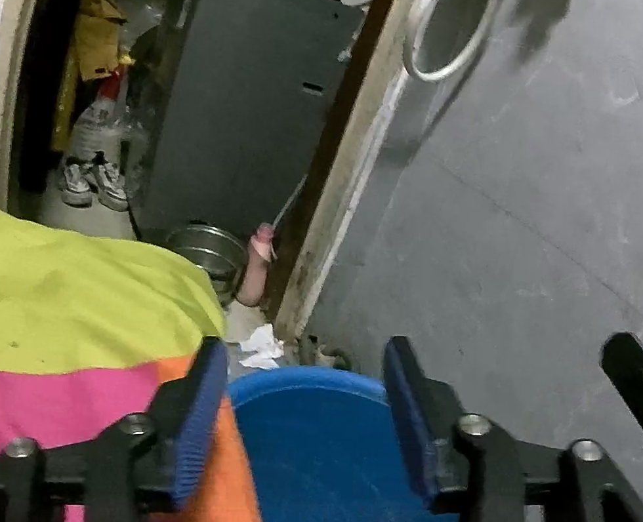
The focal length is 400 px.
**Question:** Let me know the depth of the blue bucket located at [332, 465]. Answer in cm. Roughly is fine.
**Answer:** The blue bucket located at [332, 465] sits about 41 centimeters away.

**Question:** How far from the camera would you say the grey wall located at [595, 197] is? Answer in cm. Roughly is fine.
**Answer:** Approximately 50 centimeters.

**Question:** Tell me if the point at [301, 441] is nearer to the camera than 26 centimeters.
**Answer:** Nope.

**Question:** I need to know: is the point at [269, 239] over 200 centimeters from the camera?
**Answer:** Nope.

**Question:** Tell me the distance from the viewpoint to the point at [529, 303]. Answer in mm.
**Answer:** 589 millimeters from the camera.

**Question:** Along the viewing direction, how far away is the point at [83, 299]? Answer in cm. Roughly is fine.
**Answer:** Looks like 19 centimeters.

